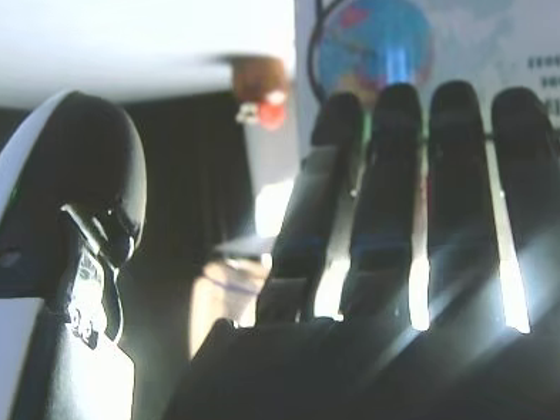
Say the depth of the spot at (x=432, y=32).
[A] 1.9 in
[B] 7.7 in
[C] 3.8 in
[D] 15.3 in
[B] 7.7 in

Say the depth of the spot at (x=450, y=37).
[A] 2.8 in
[B] 4.6 in
[C] 7.6 in
[D] 1.7 in
[C] 7.6 in

Say the depth of the spot at (x=486, y=9).
[A] 11.1 in
[B] 3.2 in
[C] 7.3 in
[D] 4.8 in
[C] 7.3 in

Say the depth of the spot at (x=486, y=54).
[A] 7.4 in
[B] 4.2 in
[A] 7.4 in

Say the depth of the spot at (x=505, y=37).
[A] 5.1 in
[B] 14.4 in
[C] 7.2 in
[D] 10.2 in
[C] 7.2 in

Say the depth of the spot at (x=402, y=71).
[A] 3.7 in
[B] 36.7 in
[C] 17.1 in
[D] 7.9 in
[D] 7.9 in

How far does the spot at (x=354, y=63) lie from the point of view of this shot?
[A] 8.3 in
[B] 17.5 in
[A] 8.3 in

